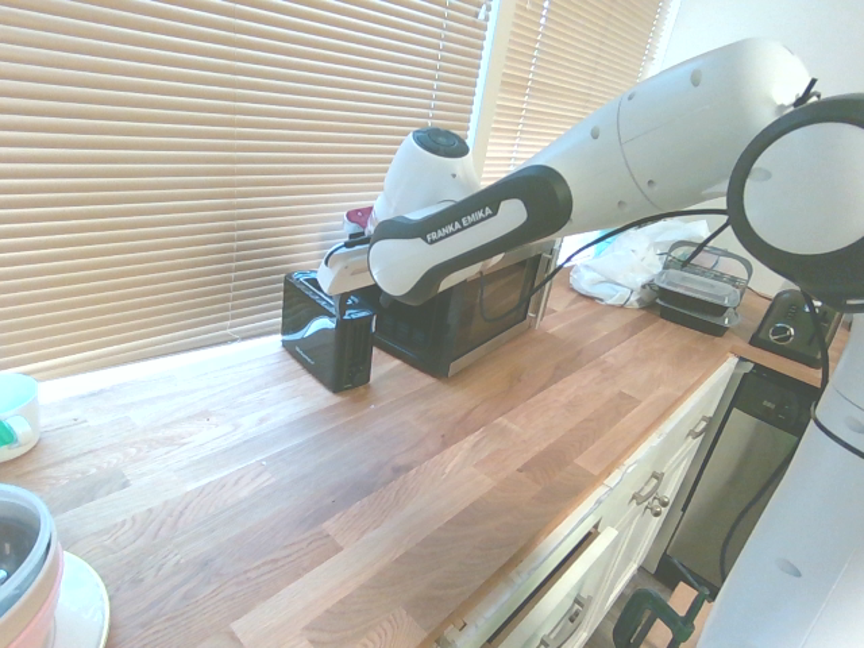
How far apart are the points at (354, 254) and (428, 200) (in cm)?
13.4
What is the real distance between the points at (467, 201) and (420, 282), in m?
0.10
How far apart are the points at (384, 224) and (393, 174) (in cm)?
9.3
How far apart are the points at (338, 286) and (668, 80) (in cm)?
47.5
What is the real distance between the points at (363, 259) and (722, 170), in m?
0.45
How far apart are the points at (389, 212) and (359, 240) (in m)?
0.06
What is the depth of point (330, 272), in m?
0.72
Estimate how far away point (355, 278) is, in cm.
74.8
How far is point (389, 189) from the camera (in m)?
0.65
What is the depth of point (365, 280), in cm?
76.6
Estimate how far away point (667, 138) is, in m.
0.39
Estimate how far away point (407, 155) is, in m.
0.61
